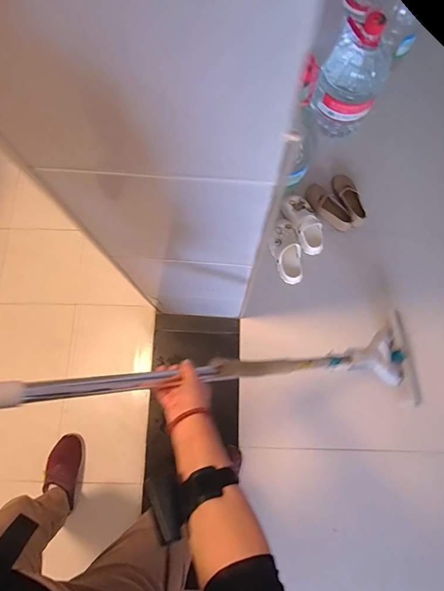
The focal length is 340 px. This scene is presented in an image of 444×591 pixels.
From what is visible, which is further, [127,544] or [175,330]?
[175,330]

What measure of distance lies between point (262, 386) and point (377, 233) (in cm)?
122.9

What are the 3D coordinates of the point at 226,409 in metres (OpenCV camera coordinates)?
(0.015, 0.391, 1.178)

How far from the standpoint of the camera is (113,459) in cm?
115.9

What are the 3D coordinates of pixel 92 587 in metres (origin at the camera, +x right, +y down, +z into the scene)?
(-0.189, 0.426, 0.504)

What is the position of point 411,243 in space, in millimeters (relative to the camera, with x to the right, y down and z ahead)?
(999, -272, 1806)

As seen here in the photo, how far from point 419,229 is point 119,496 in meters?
1.80

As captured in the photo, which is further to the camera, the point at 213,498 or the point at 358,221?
the point at 358,221

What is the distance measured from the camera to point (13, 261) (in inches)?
52.83

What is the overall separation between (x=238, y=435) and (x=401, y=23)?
1676mm

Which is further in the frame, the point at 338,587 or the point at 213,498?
the point at 338,587

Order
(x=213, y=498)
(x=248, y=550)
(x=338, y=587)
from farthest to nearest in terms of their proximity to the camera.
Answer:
(x=338, y=587) > (x=213, y=498) > (x=248, y=550)

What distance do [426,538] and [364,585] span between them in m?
0.26

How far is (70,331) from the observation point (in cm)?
125.8

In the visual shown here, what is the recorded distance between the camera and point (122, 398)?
3.917ft

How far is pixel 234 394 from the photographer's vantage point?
1.19 metres

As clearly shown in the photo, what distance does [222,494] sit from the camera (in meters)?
0.40

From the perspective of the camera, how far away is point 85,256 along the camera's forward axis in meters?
1.33

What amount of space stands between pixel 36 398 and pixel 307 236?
3.558 ft

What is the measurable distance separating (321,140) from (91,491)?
1.57m

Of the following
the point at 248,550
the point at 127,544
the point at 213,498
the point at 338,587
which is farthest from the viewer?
the point at 338,587

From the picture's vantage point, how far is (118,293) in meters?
1.29

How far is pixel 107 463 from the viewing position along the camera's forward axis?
1.16 metres
